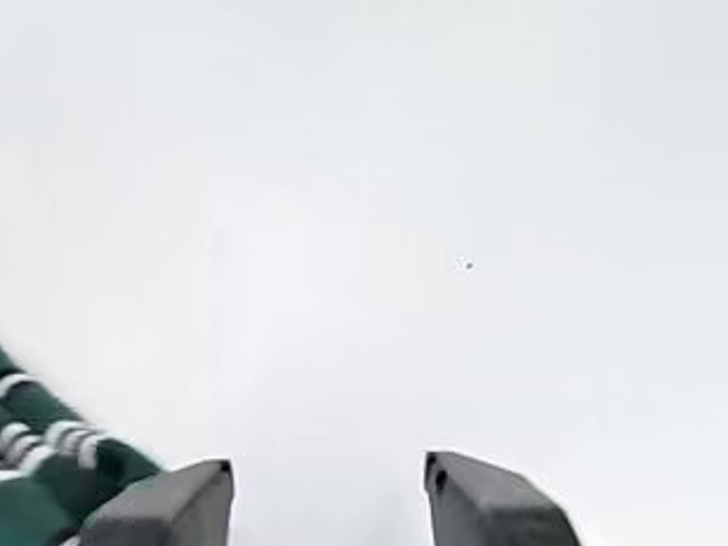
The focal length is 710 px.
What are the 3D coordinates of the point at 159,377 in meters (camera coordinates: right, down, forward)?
(-0.042, 0.021, 0.144)

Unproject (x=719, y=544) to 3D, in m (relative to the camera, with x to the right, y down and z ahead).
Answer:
(0.062, 0.047, 0.119)

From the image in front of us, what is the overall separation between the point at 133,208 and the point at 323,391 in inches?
2.70

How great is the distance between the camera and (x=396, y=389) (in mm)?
140

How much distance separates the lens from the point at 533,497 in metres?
0.075

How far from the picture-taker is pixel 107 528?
70 mm

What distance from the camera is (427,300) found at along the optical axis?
0.501 ft

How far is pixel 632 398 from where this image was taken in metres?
0.136

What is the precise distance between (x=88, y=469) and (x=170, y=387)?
2.5 cm

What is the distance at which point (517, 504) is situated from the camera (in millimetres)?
73

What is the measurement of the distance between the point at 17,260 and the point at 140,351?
0.140 ft

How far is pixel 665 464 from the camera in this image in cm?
12.8

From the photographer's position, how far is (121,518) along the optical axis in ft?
0.233

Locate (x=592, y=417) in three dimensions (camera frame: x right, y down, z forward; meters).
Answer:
(0.044, 0.028, 0.134)

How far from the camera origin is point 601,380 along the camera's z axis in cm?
13.9
